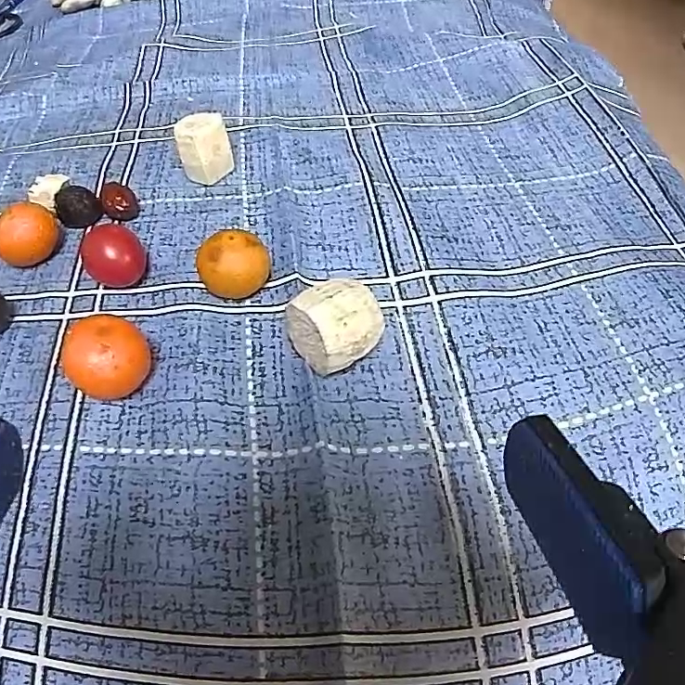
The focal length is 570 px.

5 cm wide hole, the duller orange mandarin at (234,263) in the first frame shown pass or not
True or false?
True.
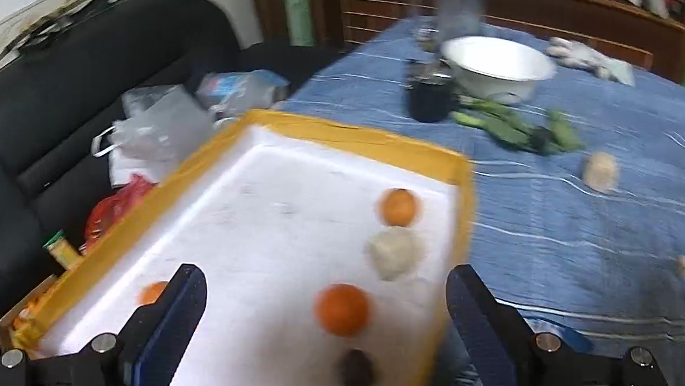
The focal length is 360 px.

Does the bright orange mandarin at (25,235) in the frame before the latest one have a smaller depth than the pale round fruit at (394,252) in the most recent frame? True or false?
False.
